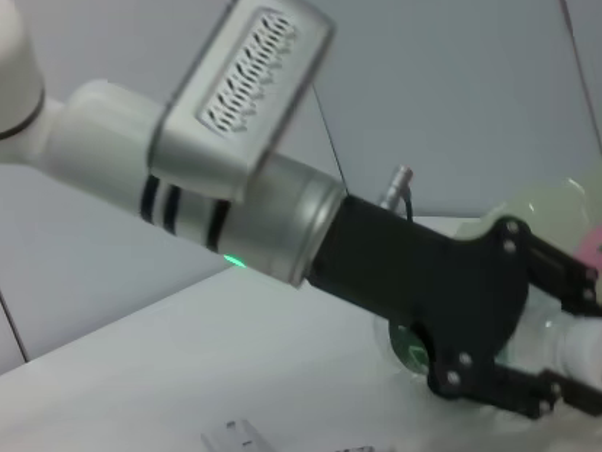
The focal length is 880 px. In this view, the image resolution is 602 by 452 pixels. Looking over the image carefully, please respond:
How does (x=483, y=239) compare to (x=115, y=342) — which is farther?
(x=115, y=342)

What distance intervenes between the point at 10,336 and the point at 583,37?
590 millimetres

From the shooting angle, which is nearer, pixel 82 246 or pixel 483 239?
pixel 483 239

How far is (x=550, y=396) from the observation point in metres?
0.391

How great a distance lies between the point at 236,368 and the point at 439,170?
32.3 centimetres

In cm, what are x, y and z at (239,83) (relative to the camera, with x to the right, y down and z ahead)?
(-2.3, -5.4, 33.2)

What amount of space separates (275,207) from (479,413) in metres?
0.184

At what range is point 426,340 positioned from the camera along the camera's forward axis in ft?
1.251

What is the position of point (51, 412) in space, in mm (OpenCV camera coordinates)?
(-195, 146, 698)

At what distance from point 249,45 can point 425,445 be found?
237mm

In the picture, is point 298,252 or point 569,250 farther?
point 569,250

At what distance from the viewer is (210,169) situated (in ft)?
1.078

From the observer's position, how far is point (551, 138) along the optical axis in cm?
72.6

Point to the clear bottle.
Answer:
[418, 353]

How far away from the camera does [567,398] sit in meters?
0.396

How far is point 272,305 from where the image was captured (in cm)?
78.6

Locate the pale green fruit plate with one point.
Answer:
(528,212)

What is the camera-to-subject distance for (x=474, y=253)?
385 millimetres

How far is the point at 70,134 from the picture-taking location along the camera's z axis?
0.380 meters
